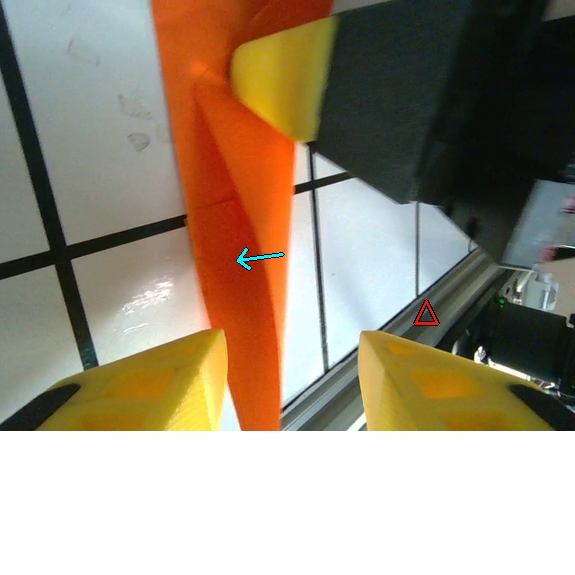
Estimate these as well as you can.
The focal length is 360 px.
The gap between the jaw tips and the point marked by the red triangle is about 20 centimetres.
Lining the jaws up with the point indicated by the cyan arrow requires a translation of 2 centimetres left and 0 centimetres up.
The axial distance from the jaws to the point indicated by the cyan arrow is 4 centimetres.
